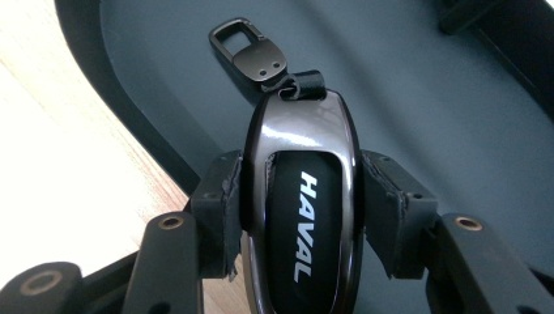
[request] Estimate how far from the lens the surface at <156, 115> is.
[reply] I'd estimate 14.0 cm.
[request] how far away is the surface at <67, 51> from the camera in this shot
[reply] It's 14.0 cm away.
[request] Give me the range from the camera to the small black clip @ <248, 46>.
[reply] Close to 13.6 cm.
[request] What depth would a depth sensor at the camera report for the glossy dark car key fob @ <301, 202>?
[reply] 8.7 cm or so.
